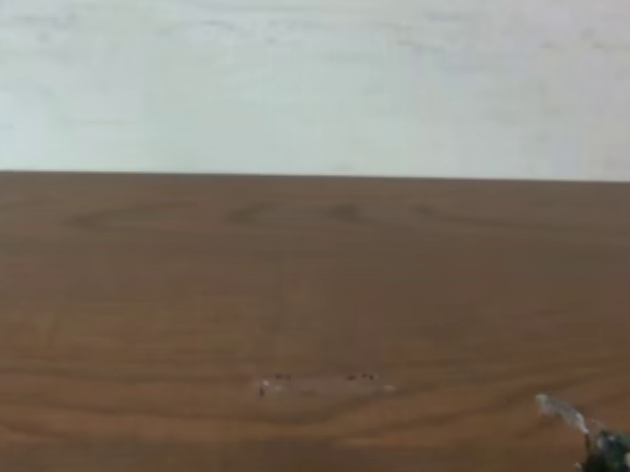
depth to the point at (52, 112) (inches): 22.6
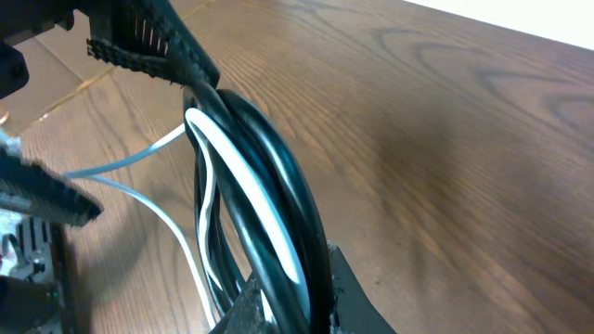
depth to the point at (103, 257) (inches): 17.4
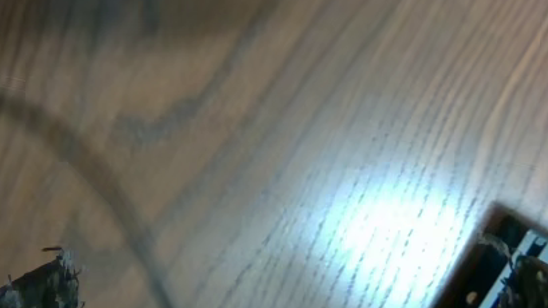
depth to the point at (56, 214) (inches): 8.7
